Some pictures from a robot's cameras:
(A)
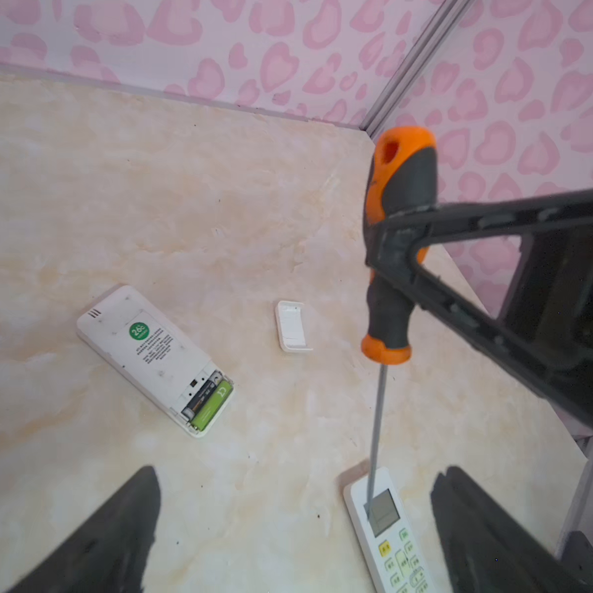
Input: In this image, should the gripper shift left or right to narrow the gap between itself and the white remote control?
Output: left
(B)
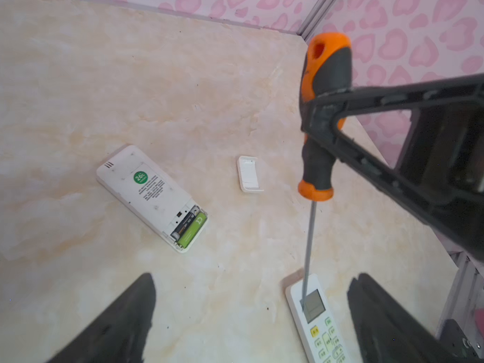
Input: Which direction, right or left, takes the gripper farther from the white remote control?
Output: right
